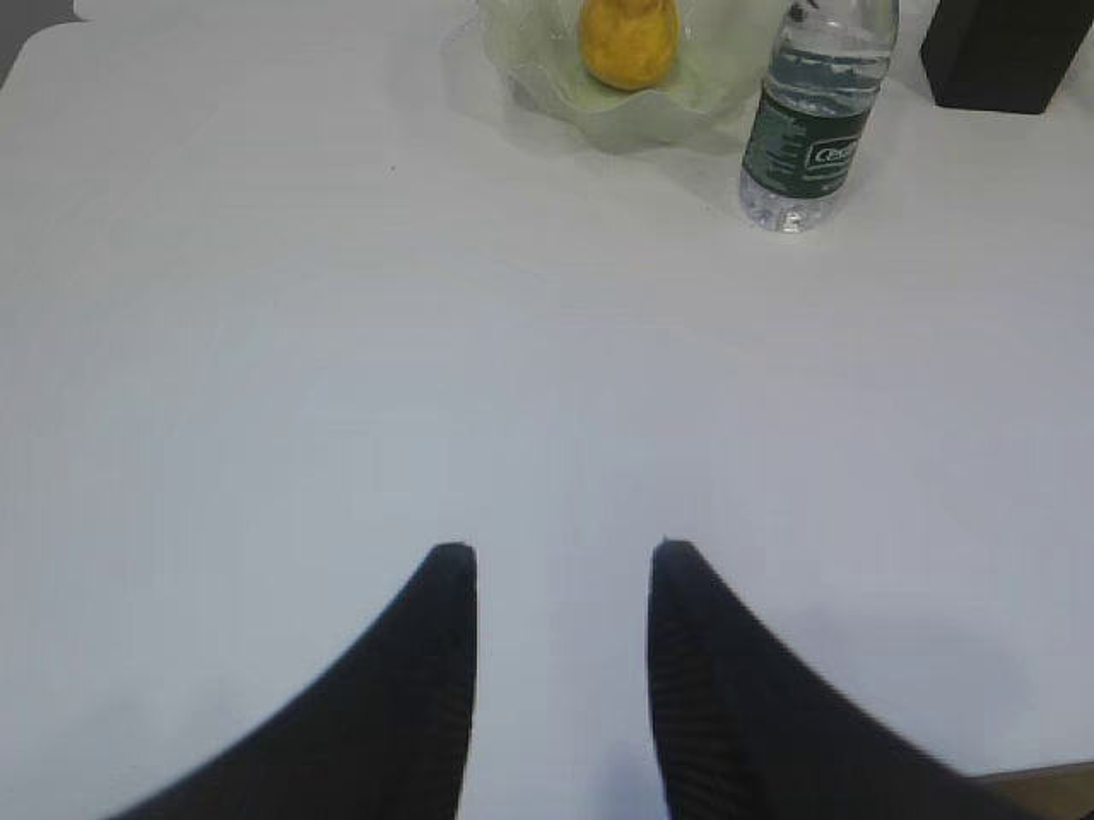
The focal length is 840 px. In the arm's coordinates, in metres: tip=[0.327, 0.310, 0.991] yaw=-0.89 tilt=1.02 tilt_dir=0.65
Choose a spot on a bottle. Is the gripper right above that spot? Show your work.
Bottle: pixel (833, 46)
Going straight down, the gripper lands: below the image
Gap right in the image ≈ 0.139 m
Gap up in the image ≈ 0.334 m
Image right, in the arm's axes = (cos(yaw), sin(yaw)) = (cos(-0.89), sin(-0.89)) = (0.629, -0.777)
Image up, in the arm's axes = (-sin(yaw), cos(yaw)) = (0.777, 0.629)
Move = gap right * image right + gap up * image up = 0.139 * (0.629, -0.777) + 0.334 * (0.777, 0.629) = (0.347, 0.102) m
New position = tip + move = (0.327, 0.310) + (0.347, 0.102) = (0.674, 0.412) m
Length of the move = sqrt(0.347^2 + 0.102^2) = 0.362 m
Lined up (within 0.02 m)? 0.362 >= 0.02, so no
